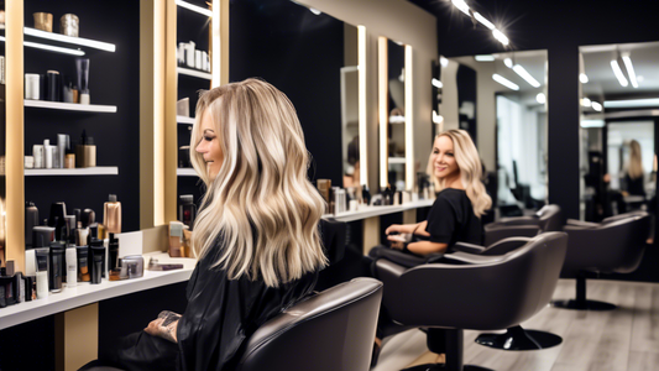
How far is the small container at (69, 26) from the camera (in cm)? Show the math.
Endpoints: (69, 13), (69, 36)
True span ≈ 8.4 cm
Apparent span = 36 - 13 = 23 px
Focal length ≈ 590 px
Distance from the camera = focal length × true span / apparent span = 590 × 8.4 / 23 = 215.5 cm
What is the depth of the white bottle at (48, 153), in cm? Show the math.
Endpoints: (47, 139), (48, 168)
True span ≈ 10.4 cm
Apparent span = √((48 - 47)² + (168 - 139)²) = 29 px
Distance from the camera = focal length × true span / apparent span = 590 × 10.4 / 29 = 211.6 cm
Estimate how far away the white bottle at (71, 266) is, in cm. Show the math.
Endpoints: (71, 246), (71, 286)
True span ≈ 12.6 cm
Apparent span = 286 - 246 = 40 px
Distance from the camera = focal length × true span / apparent span = 590 × 12.6 / 40 = 185.8 cm
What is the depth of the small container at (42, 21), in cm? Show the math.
Endpoints: (42, 12), (42, 30)
True span ≈ 6.5 cm
Apparent span = 30 - 12 = 18 px
Distance from the camera = focal length × true span / apparent span = 590 × 6.5 / 18 = 213.1 cm
